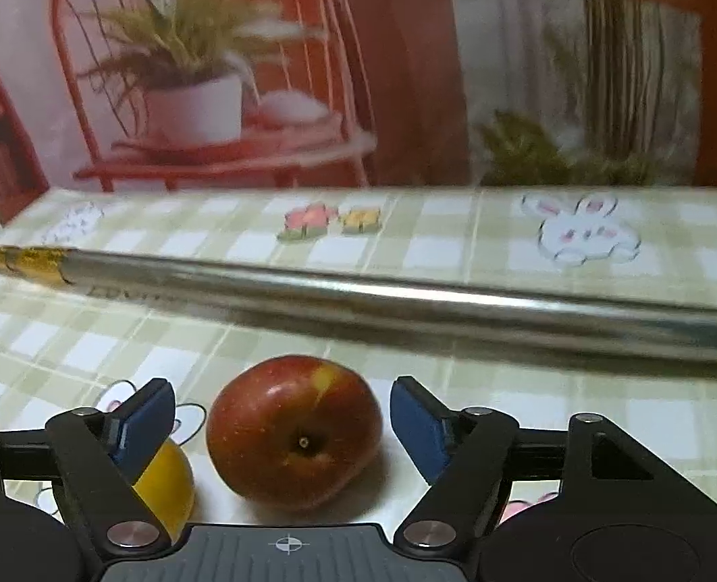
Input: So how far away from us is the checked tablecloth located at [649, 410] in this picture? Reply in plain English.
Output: 202 mm from the camera.
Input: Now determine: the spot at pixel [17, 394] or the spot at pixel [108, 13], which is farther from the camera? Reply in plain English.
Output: I think the spot at pixel [108, 13].
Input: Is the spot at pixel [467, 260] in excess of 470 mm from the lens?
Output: no
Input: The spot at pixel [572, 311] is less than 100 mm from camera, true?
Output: no
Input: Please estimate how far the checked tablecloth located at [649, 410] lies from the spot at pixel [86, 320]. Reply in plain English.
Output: 347 mm
